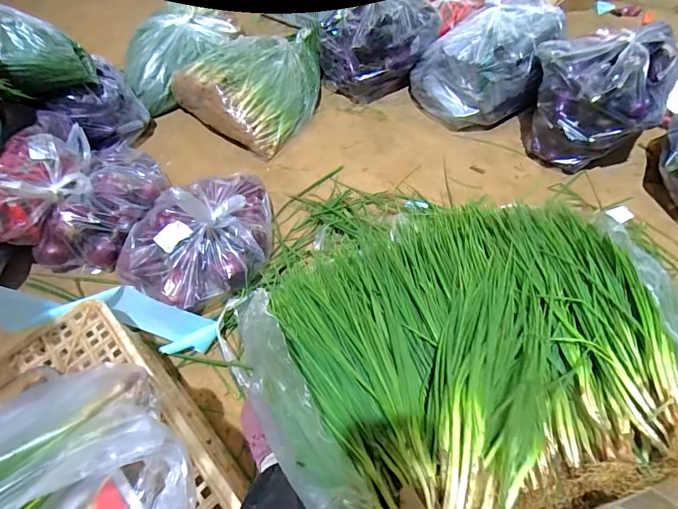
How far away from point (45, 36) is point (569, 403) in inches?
52.72

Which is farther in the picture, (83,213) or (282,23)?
(282,23)

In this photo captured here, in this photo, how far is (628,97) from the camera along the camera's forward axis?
93.0 centimetres

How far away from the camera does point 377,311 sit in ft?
2.118

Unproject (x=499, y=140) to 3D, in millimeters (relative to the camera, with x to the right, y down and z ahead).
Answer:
(485, -345, 1190)

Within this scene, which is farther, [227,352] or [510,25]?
[510,25]

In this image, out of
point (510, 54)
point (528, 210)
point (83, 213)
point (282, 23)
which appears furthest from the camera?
point (282, 23)

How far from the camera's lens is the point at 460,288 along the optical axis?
2.154ft

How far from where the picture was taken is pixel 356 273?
28.08 inches

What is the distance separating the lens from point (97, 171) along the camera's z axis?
98.5 cm

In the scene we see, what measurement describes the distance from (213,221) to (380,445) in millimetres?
563

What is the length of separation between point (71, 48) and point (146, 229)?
1.770 feet

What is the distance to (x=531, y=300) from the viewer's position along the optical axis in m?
0.647

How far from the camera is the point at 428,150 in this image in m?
1.169

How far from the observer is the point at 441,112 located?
1.236 meters

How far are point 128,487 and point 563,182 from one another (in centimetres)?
116.7

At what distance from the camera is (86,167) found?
973mm

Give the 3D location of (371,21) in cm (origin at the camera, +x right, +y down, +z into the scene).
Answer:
(9.7, -69.2, 116.5)

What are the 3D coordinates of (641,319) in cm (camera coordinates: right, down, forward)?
(44.8, 9.6, 58.6)

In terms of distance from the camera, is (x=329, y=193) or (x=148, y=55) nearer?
(x=329, y=193)

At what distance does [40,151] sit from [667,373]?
3.990 ft

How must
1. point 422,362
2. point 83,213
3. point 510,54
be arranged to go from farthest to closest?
point 510,54 > point 83,213 > point 422,362

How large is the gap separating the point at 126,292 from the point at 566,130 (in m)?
1.096
